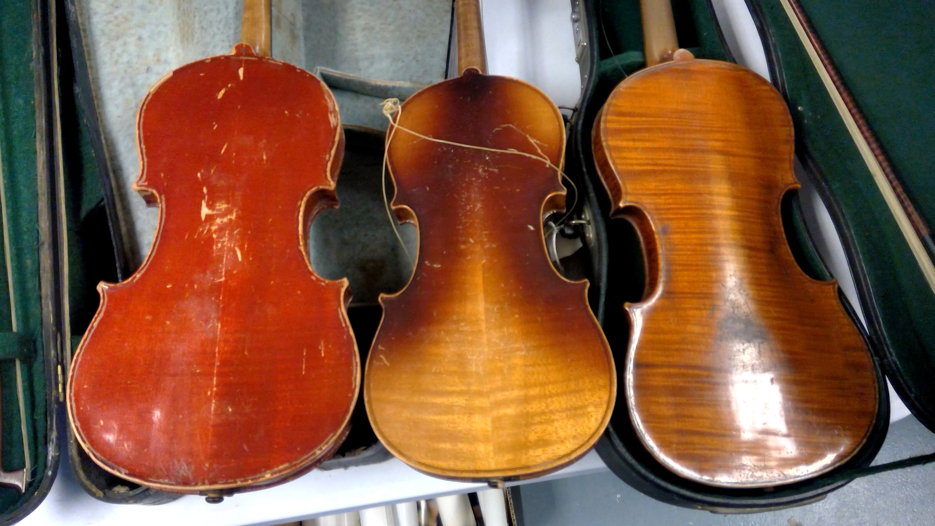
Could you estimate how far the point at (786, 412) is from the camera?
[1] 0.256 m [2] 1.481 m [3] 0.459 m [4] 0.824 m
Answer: [3] 0.459 m
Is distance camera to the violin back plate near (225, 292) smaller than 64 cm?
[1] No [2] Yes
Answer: [2] Yes
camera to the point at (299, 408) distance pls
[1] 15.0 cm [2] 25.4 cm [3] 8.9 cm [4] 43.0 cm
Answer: [4] 43.0 cm
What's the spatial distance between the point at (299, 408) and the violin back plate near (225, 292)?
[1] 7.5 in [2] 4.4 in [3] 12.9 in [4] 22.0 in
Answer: [2] 4.4 in
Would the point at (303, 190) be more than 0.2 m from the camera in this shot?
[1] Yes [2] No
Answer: [1] Yes
